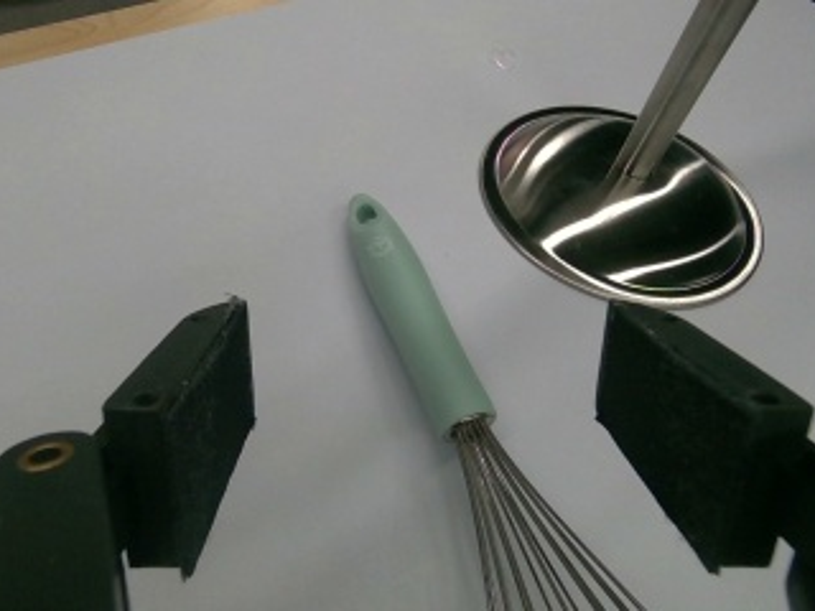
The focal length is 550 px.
(1) A caption banner slides in from one edge of the photo. From which edge, bottom or top, must it come to cover the mint-green handle before the whisk?
Solution: top
(2) Would taping a card over the left half of the image leave the whisk mostly uncovered?
Solution: yes
(3) Which border of the frame, left or right, lies furthest from the whisk?
Solution: left
